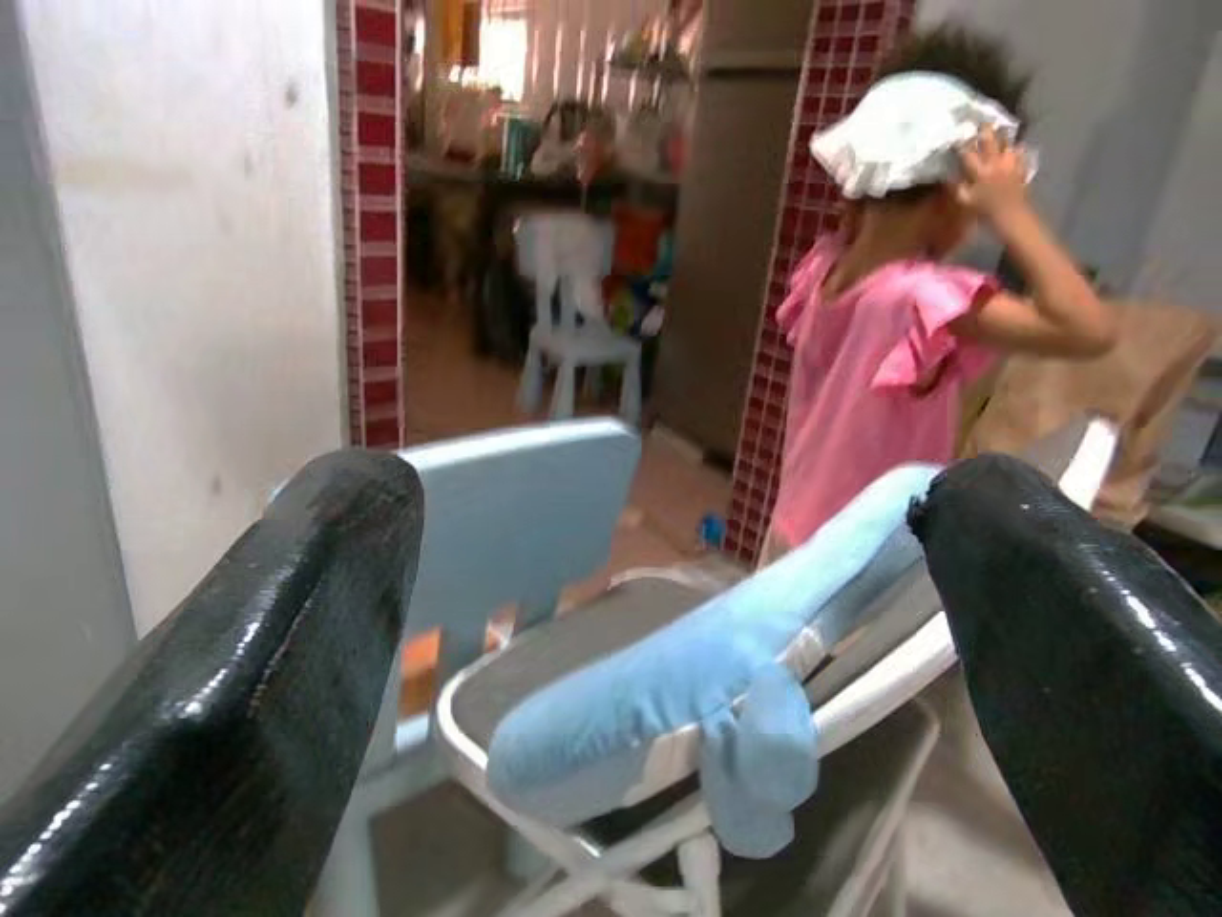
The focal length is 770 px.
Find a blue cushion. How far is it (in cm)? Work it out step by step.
Pixel: (569, 749)
Edges: (701, 608), (813, 788)
Span in pixels = √((813 - 701)² + (788 - 608)²) = 212 px
Physical span ≈ 12.6 cm
Depth = focal length × physical span / span in pixels = 770 × 12.6 / 212 = 45.8 cm
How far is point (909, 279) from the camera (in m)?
0.88
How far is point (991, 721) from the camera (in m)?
0.08
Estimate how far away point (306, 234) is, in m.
0.85
